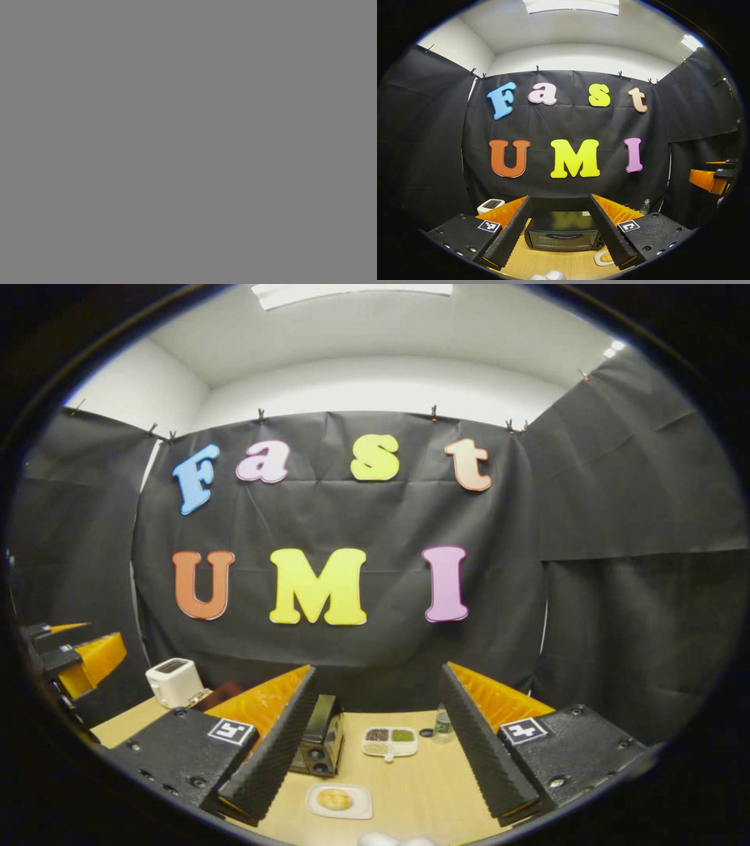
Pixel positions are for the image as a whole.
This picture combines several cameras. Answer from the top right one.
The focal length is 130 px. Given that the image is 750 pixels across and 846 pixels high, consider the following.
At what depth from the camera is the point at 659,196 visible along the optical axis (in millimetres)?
759

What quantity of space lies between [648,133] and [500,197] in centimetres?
129.7

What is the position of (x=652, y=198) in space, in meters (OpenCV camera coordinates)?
(0.797, 0.580, 0.763)

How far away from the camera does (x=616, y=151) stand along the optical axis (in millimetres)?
833

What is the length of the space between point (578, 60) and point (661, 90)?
0.93 metres

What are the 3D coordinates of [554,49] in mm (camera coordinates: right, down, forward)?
(-109, -1287, 1146)

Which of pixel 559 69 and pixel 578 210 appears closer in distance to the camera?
pixel 578 210

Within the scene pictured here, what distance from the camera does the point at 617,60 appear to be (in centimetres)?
108.6

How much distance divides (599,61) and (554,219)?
1638mm

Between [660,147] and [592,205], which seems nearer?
[592,205]

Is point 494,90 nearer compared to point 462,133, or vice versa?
point 462,133

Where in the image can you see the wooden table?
[556, 264]

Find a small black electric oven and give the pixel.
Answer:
(561,233)

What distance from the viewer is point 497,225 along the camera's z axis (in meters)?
0.06

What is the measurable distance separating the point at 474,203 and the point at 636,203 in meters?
1.34

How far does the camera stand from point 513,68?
1055 millimetres

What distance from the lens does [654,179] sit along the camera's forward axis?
0.79 meters

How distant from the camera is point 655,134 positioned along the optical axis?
2.793 ft

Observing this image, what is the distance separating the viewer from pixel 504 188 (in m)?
0.74
